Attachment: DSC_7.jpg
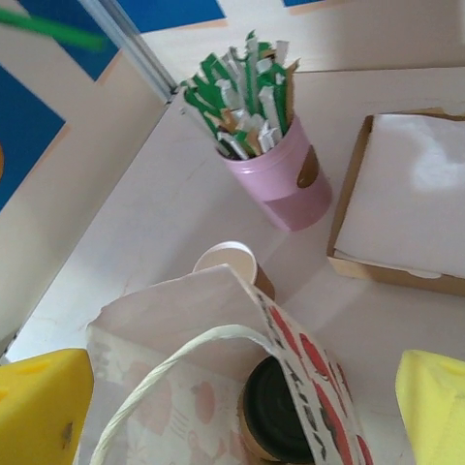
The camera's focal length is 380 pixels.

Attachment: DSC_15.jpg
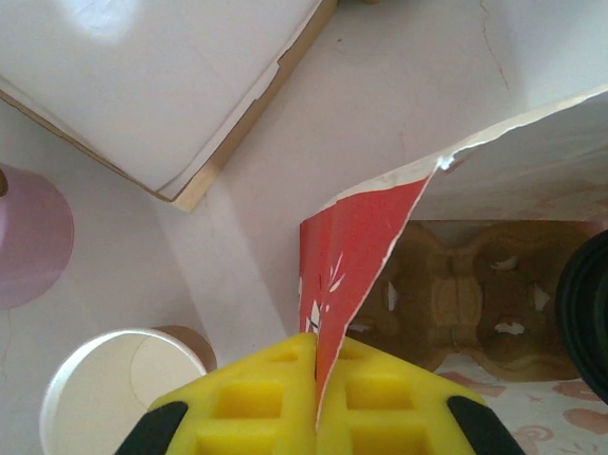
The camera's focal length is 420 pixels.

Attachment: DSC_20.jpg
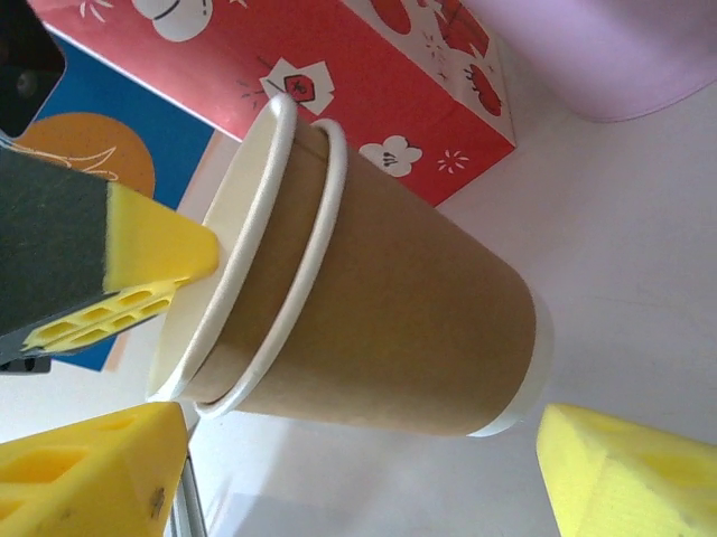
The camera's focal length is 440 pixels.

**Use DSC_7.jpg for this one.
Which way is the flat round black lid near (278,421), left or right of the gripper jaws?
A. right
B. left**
A

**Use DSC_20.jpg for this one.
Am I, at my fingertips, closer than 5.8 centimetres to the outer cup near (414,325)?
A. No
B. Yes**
B

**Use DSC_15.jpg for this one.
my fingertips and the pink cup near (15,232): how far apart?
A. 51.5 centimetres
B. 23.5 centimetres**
B

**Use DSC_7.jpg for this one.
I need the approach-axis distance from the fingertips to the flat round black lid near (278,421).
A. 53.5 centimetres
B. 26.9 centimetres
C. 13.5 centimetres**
C

